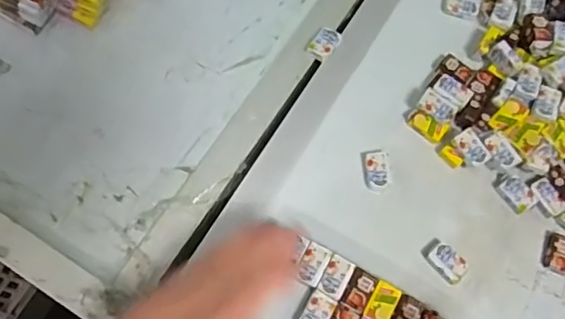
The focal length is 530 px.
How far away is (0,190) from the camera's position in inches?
14.26

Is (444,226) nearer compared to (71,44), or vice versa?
(444,226)

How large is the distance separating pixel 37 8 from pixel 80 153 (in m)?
0.109

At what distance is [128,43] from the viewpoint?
0.409 meters

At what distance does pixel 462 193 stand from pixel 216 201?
6.80 inches

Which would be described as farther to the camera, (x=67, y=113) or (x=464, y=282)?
(x=67, y=113)

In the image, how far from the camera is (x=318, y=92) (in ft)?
1.310

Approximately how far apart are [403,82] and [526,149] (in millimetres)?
100

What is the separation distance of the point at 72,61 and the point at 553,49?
363 millimetres

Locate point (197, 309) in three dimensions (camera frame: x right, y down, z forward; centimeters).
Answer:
(-4.4, 7.8, 27.6)

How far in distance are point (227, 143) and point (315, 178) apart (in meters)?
0.067

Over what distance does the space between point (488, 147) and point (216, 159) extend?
19.1cm

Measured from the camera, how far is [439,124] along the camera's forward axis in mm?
383

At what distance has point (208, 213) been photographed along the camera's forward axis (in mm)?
360

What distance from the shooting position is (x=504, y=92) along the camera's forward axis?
0.392 metres

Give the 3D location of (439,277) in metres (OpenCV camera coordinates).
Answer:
(0.103, 0.077, 0.349)

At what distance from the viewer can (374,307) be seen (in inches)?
13.23

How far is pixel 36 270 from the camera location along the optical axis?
0.346 m

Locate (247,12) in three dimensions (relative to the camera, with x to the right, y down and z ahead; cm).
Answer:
(-2.8, -11.6, 42.1)

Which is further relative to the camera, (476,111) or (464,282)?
(476,111)

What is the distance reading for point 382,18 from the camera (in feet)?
1.401
